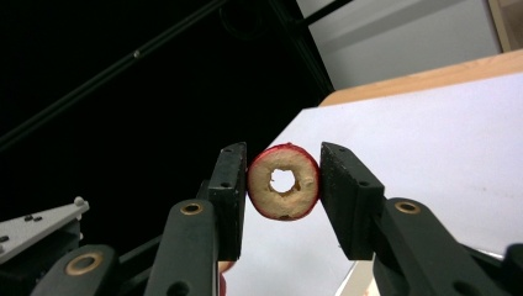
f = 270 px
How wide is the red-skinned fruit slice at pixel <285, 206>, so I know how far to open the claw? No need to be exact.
0.02 meters
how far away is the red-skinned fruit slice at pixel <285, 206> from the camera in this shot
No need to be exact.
0.08 meters
